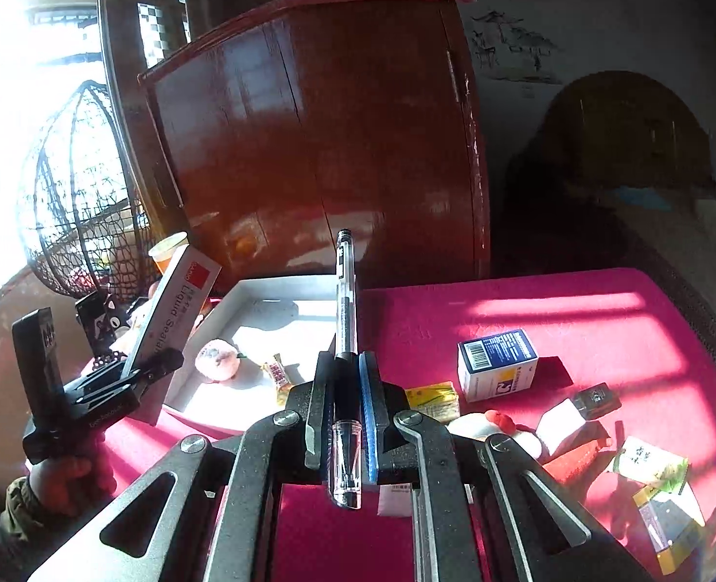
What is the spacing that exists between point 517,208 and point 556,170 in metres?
0.43

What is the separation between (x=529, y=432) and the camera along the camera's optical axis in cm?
25.0

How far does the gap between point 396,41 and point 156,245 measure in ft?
1.87

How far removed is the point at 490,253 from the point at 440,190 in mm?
137

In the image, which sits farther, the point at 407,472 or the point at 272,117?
the point at 272,117

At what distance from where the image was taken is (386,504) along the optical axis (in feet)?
0.68

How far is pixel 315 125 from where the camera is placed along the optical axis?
396 mm

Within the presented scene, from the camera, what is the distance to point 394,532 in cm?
20.3

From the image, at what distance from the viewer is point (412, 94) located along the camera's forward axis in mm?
345

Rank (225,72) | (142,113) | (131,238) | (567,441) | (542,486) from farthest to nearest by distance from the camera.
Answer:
1. (131,238)
2. (142,113)
3. (225,72)
4. (567,441)
5. (542,486)

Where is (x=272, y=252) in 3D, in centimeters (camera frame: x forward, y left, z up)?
(53.9, 15.9, 7.2)

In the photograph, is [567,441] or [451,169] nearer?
[567,441]

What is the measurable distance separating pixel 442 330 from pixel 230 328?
371 mm

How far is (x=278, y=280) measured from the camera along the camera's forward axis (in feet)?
1.82

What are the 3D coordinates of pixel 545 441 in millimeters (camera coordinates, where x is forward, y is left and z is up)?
(216, -179, -142)

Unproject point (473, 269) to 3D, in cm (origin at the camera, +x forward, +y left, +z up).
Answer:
(48.1, -19.6, 3.6)

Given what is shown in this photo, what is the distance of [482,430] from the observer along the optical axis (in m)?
0.23

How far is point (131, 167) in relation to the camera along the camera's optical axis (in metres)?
0.47

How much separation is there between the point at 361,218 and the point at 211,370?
32.6cm

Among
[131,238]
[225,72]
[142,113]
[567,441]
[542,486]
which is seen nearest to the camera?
[542,486]

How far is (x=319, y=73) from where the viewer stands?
34.5cm

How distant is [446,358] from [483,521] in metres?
0.33

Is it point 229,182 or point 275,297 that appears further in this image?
point 275,297
